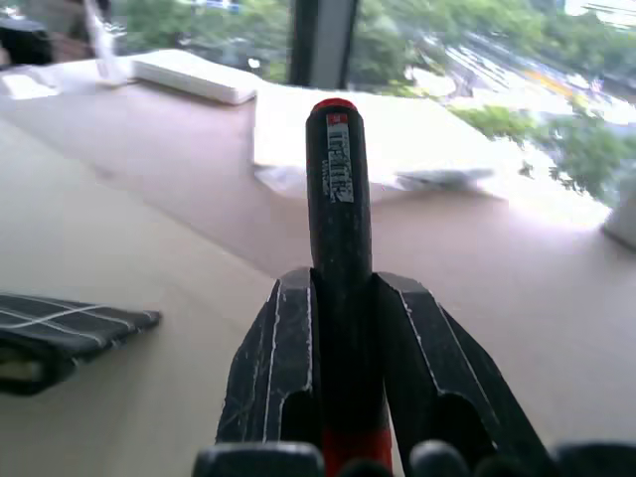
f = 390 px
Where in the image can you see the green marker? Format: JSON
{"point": null}
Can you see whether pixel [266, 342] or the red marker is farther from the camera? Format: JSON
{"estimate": "red marker"}
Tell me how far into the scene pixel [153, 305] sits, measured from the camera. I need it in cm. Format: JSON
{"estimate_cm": 25.5}
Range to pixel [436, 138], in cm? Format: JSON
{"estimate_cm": 49.1}
